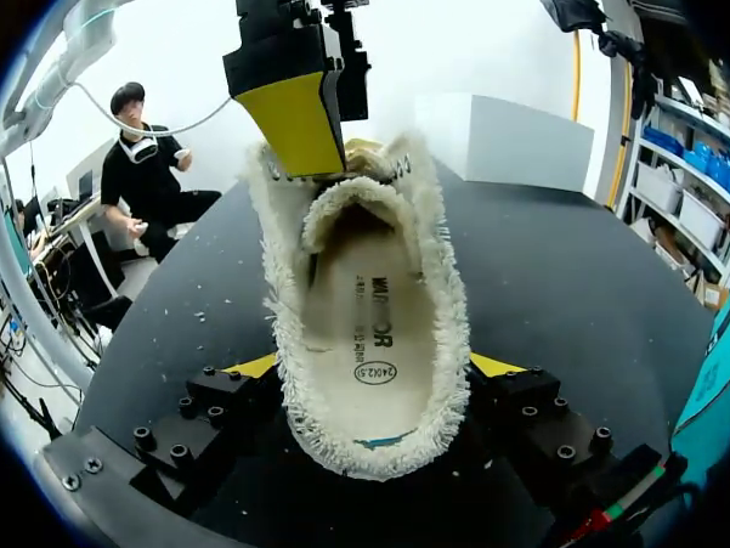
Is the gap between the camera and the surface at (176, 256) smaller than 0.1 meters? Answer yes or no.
No.
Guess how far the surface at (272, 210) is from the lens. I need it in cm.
10 centimeters.
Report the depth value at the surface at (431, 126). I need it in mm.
489 millimeters.
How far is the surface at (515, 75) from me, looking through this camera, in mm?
1036 millimeters.
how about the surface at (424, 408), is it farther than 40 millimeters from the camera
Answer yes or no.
Yes.
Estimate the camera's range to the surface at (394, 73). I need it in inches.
44 inches.
